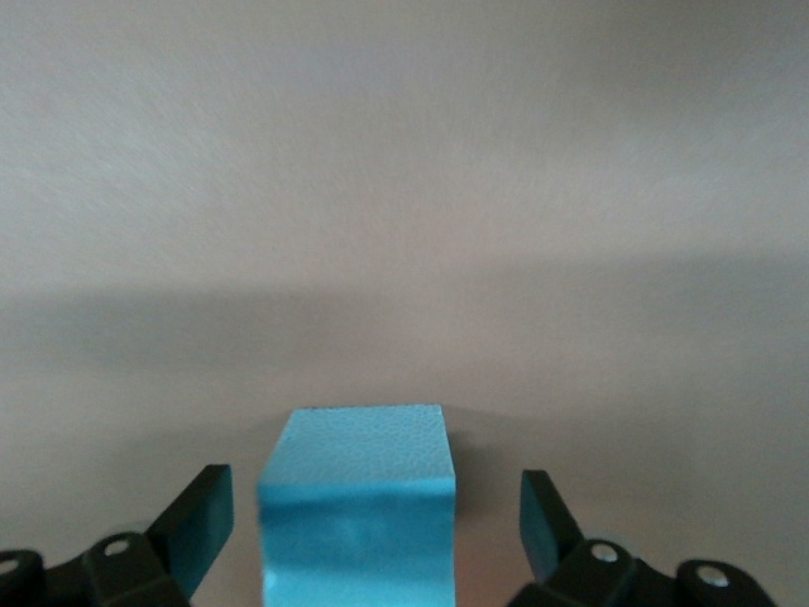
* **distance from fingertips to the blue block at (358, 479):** 2.8 centimetres
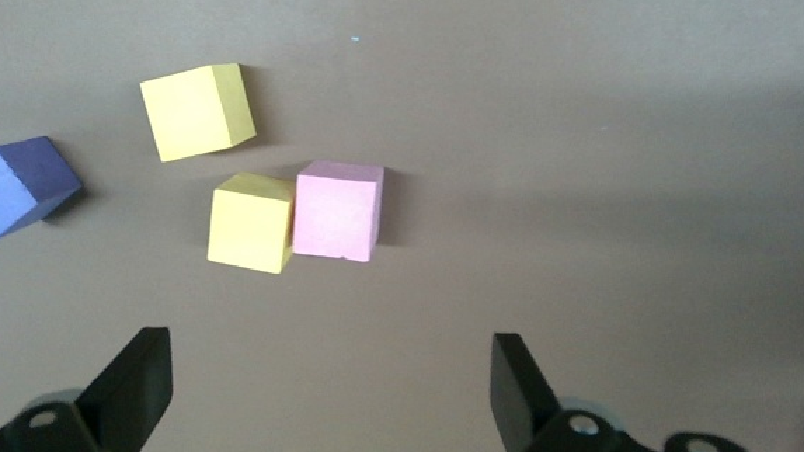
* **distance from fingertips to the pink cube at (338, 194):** 24.9 centimetres
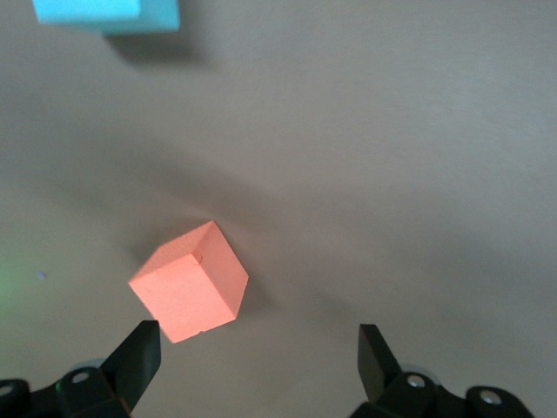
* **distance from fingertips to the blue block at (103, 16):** 19.4 centimetres
